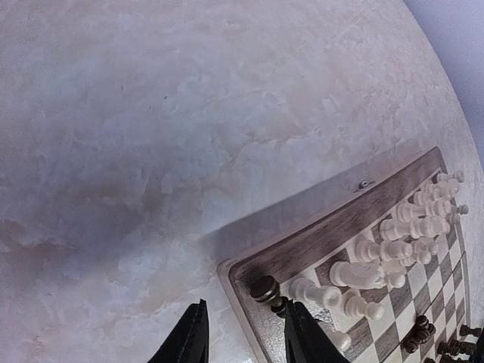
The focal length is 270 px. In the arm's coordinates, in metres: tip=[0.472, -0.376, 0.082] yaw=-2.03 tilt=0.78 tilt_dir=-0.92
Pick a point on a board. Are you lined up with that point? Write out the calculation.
Board: pixel (434, 291)
Where the gripper would land, going straight down: (201, 287)
Gap right in the image ≈ 0.232 m
Gap up in the image ≈ -0.040 m
Image right, in the arm's axes = (cos(yaw), sin(yaw)) = (cos(-2.03), sin(-2.03)) = (-0.443, -0.896)
Image up, in the arm's axes = (-sin(yaw), cos(yaw)) = (0.896, -0.443)
Move = gap right × image right + gap up × image up = 0.232 × (-0.443, -0.896) + (-0.040) × (0.896, -0.443) = (-0.139, -0.190) m
Goal = tip + move = (0.472, -0.376) + (-0.139, -0.190) = (0.333, -0.566) m
Length of the move = √((-0.139)² + (-0.190)²) = 0.235 m
Lined up (within 0.02 m)? 0.235 ≥ 0.02, so no
